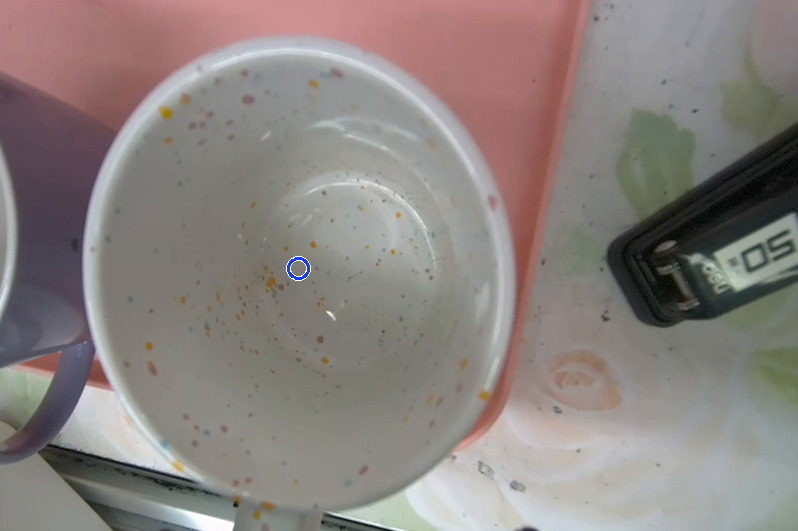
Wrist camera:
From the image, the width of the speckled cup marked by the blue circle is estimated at 8.7 centimetres.
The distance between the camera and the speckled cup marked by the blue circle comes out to 16.5 centimetres.
